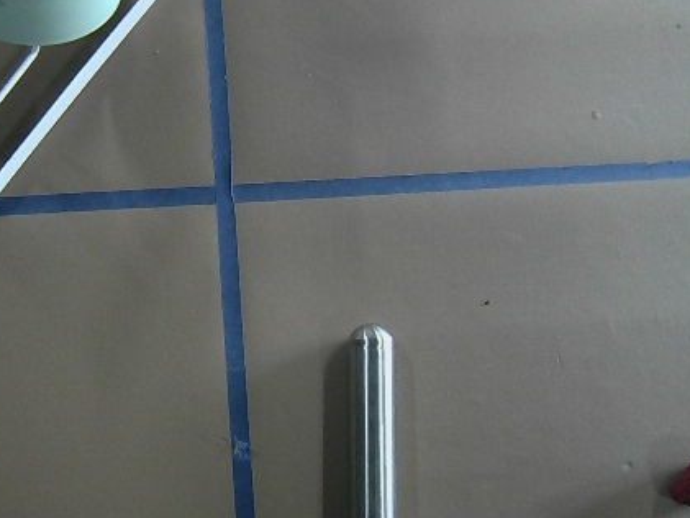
Of pixel (680, 69) and pixel (166, 517), the one sitting further away is pixel (680, 69).
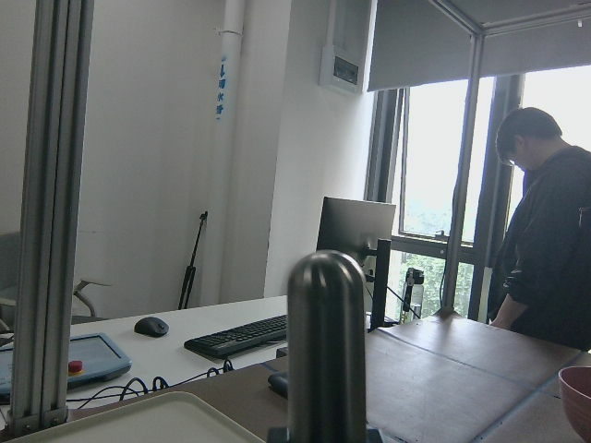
Of pixel (358, 336) and pixel (264, 322), the one sitting further away is pixel (264, 322).
